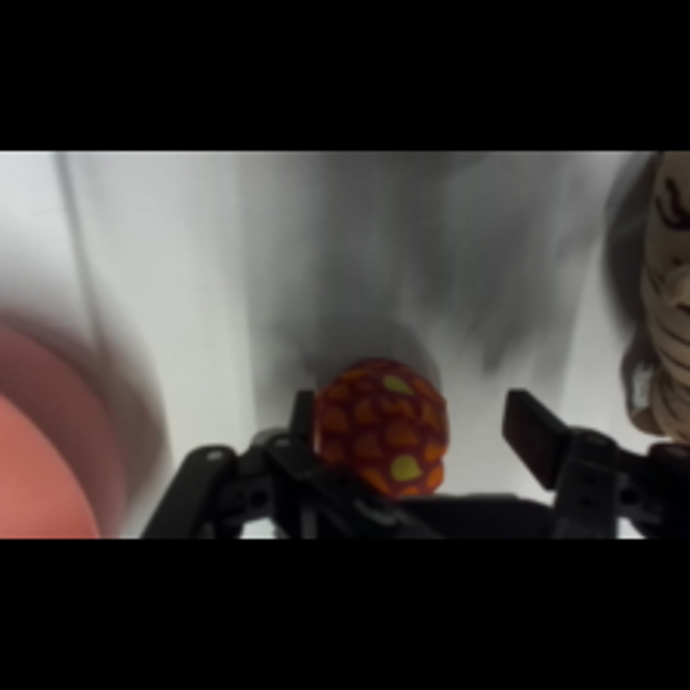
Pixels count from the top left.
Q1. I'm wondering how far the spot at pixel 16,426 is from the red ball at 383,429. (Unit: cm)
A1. 18.1

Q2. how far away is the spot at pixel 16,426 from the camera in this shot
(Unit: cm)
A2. 18.4

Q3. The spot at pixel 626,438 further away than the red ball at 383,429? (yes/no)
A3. yes

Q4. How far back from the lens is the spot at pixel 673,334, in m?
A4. 0.138

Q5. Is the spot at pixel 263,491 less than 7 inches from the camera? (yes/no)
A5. yes

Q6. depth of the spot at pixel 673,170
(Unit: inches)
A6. 5.4

